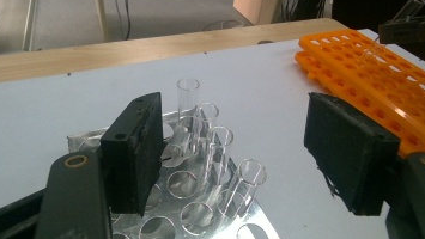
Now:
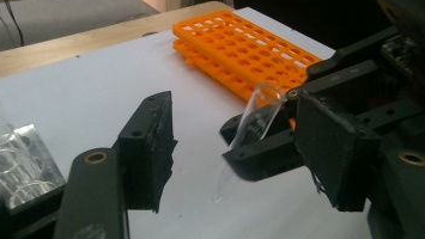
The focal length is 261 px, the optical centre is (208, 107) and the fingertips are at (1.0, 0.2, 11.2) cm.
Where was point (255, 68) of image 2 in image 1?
[390, 95]
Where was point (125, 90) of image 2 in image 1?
[248, 92]
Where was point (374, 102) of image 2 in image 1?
out of view
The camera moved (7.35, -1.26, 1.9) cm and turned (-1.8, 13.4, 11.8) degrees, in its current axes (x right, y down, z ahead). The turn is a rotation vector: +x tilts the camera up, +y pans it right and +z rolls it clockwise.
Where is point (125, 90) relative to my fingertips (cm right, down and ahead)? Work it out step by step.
Same point in image 1: (248, 92)
Lens distortion: small
With the camera's turn undone = (248, 92) rotated by (1.8, -13.4, -11.8) degrees = (182, 82)
Shift in x = 182 - 125 = 57 px
Pixels from centre = 182 - 208 = -26 px
Depth = (focal length · move right - pixels from centre · move ahead) / shift = (261 · 7.35 - (-26) · 1.9) / 57 = (1918.35 - (-49.4)) / 57 = 1967.75 / 57 = 34.5 cm
Right of the camera = (x - centre x) · depth / focal length = (125 - 208) · 34.5 / 261 = -11.0 cm
Down from the camera = (y - centre y) · depth / focal length = (90 - 107) · 34.5 / 261 = -2.2 cm
Offset = (right, down, depth) - fingertips = (-11.0, -2.2, 34.5) - (1.0, 0.2, 11.2) = (-12.0, -2.4, 23.3) cm
Would the fingertips close on that exact spot? no
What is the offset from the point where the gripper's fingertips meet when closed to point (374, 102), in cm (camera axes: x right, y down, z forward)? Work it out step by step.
Same point in image 1: out of view, so can't triangulate
Estimated depth ≈ 14.4 cm
Right of the camera = (x - centre x) · depth / focal length = (374 - 208) · 14.4 / 261 = 9.2 cm
Down from the camera = (y - centre y) · depth / focal length = (102 - 107) · 14.4 / 261 = -0.3 cm
Offset = (right, down, depth) - fingertips = (9.2, -0.3, 14.4) - (1.0, 0.2, 11.2) = (8.2, -0.5, 3.2) cm
Would the fingertips close on that exact spot? no
